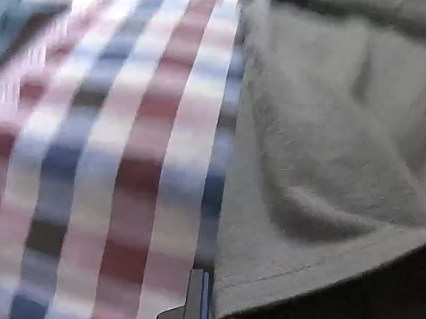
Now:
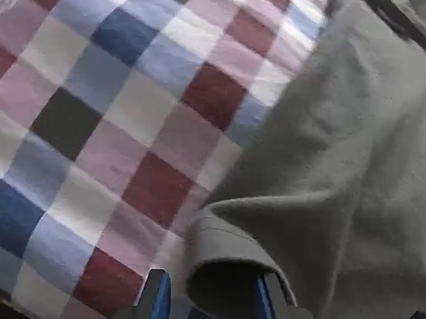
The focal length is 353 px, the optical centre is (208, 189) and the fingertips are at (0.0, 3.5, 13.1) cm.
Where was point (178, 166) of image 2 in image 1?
[133, 236]
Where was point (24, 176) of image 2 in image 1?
[31, 280]
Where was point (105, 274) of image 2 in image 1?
out of view
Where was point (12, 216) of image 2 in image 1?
[30, 311]
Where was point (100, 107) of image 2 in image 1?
[65, 214]
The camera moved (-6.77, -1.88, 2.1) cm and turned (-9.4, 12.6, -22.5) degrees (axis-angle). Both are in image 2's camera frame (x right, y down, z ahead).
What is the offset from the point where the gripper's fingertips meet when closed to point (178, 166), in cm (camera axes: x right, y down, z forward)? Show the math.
In image 1: (133, 236)
Lens distortion: small
Without the rotation = (133, 236) rotated by (9.4, -12.6, 22.5) degrees = (46, 130)
Parallax in x = 46 - 178 = -132 px
Pixels from centre = 46 - 208 = -162 px
Depth = (focal length * move right - pixels from centre * move ahead) / parallax = (353 * (-6.77) - (-162) * 2.1) / (-132) = (-2389.81 - (-340.2)) / (-132) = -2049.61 / (-132) = 15.5 cm
Right of the camera = (x - centre x) * depth / focal length = (178 - 208) * 15.5 / 353 = -1.3 cm
Down from the camera = (y - centre y) * depth / focal length = (166 - 189) * 15.5 / 353 = -1.0 cm
From the fingertips = (right, down, depth) - fingertips = (-1.3, -1.0, 15.5) - (0.0, 3.5, 13.1) = (-1.3, -4.5, 2.4) cm
Is that point where the fingertips would close? no
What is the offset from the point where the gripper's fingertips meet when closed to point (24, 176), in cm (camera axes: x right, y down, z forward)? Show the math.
In image 1: (31, 280)
Lens distortion: too large to triangulate
Estimated depth: about 13.1 cm
Right of the camera: about -7.6 cm
Down from the camera: about -0.6 cm
From the fingertips = (right, down, depth) - fingertips = (-7.6, -0.6, 13.1) - (0.0, 3.5, 13.1) = (-7.6, -4.1, 0.0) cm
Is that point where the fingertips would close? no
